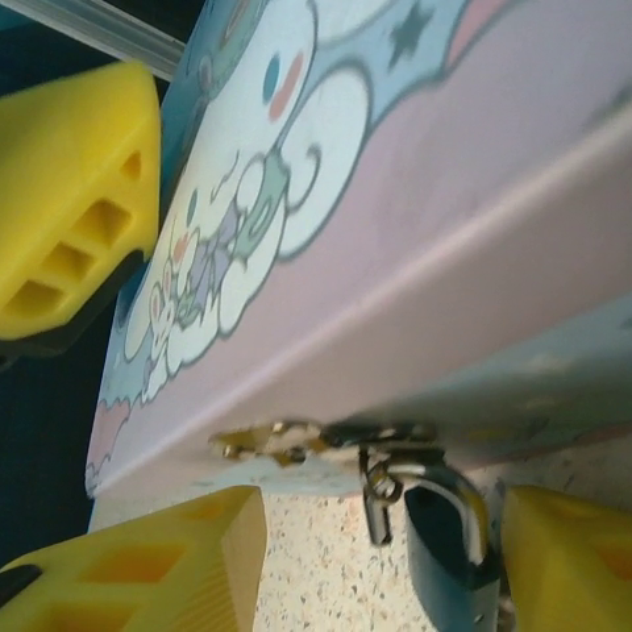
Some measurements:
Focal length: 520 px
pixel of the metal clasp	x=270, y=441
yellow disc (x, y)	not in frame
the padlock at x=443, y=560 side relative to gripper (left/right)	right
